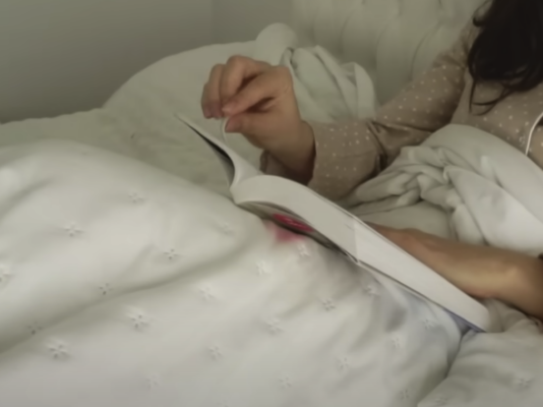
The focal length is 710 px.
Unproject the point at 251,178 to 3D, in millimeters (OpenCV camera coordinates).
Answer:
(-20, -26, 737)

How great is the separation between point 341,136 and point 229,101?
8.4 inches

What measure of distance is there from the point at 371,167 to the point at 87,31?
125 centimetres

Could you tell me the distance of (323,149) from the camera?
1.05 metres

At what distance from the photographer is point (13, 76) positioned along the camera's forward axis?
6.51ft

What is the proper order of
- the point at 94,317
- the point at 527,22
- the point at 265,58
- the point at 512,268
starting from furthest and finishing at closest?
the point at 265,58, the point at 527,22, the point at 512,268, the point at 94,317

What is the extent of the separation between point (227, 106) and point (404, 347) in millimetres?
393

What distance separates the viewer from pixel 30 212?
673mm

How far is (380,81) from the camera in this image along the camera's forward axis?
1.40 m

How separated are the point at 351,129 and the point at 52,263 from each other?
560 millimetres

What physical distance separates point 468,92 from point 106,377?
25.6 inches

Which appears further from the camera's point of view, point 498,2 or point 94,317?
point 498,2

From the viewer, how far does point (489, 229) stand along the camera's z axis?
0.78m

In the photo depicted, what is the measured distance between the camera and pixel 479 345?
27.4 inches

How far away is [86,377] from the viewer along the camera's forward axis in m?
0.58

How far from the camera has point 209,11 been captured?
2.24 meters

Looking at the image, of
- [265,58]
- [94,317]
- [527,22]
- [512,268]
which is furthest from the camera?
[265,58]

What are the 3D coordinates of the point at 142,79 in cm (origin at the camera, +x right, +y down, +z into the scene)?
(-28, -27, 160)

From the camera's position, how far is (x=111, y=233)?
0.68 m

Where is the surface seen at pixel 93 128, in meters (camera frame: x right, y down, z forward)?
(-0.37, -0.16, 1.52)

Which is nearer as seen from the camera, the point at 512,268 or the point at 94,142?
the point at 512,268

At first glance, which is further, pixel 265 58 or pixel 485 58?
pixel 265 58

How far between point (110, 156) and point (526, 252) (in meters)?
0.46
